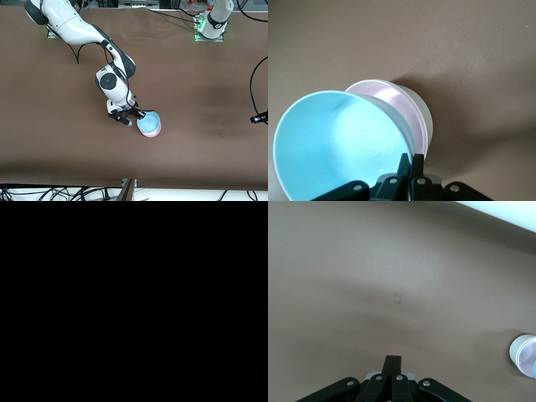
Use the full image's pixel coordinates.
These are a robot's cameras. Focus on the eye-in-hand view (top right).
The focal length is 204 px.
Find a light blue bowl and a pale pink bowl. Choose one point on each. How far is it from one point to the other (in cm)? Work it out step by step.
Light blue bowl: pixel (337, 144), depth ≈ 19.9 cm
Pale pink bowl: pixel (398, 101), depth ≈ 23.0 cm
Offset across the image ≈ 7.0 cm
Depth offset = 23.0 - 19.9 = 3.1 cm
Distance = √(offset across the image² + depth offset²) = √(7.0² + 3.1²) = 7.7 cm
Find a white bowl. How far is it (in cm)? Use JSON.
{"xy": [421, 106], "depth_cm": 23.0}
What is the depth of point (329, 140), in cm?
19.8
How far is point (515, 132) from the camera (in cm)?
21.1
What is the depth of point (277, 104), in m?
0.360
